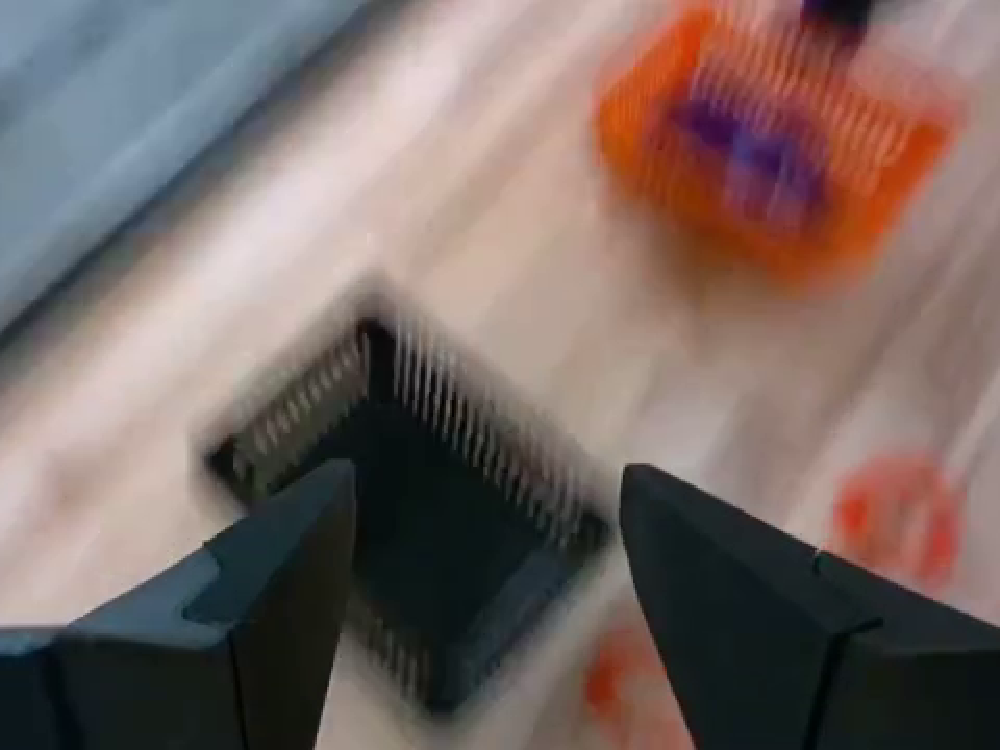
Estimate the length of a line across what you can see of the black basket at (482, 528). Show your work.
Real size ≈ 15.8 cm
Edges: (292, 369), (541, 618)
Size in pixels = √((541 - 292)² + (618 - 369)²) = 352 px
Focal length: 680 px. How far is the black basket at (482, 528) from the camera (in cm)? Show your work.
Distance = focal length · real size / size in pixels = 680 · 15.8 / 352 = 30.5 cm
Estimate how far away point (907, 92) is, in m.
0.334
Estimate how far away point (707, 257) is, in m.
0.376
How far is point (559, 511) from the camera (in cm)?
30.0
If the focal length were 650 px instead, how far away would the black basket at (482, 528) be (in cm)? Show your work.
Distance = focal length · real size / size in pixels = 650 · 15.8 / 352 = 29.2 cm
